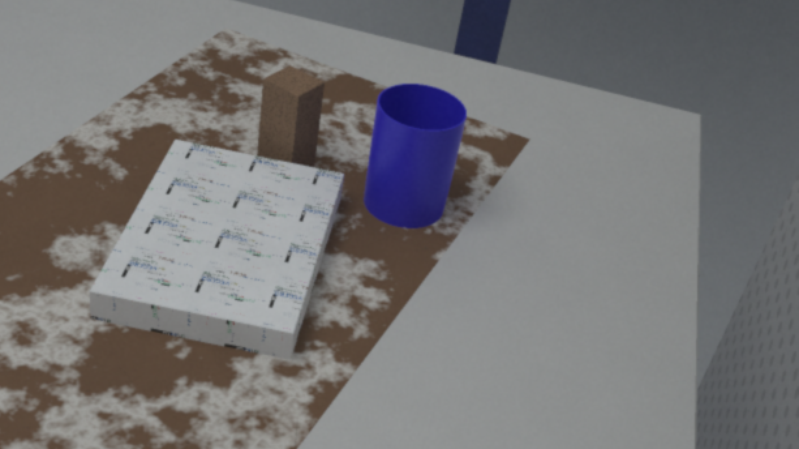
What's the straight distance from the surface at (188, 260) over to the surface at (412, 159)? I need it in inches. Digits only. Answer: 8.1
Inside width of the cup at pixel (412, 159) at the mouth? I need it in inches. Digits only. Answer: 2.8
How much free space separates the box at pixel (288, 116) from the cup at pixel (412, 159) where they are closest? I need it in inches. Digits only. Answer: 2.1
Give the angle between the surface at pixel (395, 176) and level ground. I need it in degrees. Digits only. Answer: 89
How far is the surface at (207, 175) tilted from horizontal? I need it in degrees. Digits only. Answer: 0
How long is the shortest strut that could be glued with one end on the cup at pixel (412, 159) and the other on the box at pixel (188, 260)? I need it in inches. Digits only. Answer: 0.8
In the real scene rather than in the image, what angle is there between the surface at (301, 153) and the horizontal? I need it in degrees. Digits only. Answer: 90
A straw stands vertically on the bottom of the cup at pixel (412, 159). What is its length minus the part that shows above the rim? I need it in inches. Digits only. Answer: 3.7
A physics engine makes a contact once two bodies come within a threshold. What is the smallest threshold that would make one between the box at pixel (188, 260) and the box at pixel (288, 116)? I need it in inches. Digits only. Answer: 0.3
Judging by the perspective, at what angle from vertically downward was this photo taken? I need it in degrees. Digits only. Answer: 54
